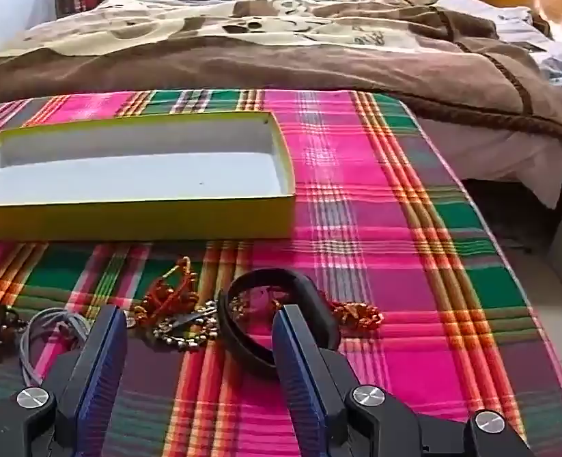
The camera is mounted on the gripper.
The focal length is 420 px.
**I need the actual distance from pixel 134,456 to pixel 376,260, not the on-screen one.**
185 mm

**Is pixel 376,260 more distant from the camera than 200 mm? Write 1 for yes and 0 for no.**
1

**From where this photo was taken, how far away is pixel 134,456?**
153 mm

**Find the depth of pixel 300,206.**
316 mm

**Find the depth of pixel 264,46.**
970 mm

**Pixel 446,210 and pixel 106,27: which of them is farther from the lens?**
Pixel 106,27

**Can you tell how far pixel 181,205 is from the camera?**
256 mm

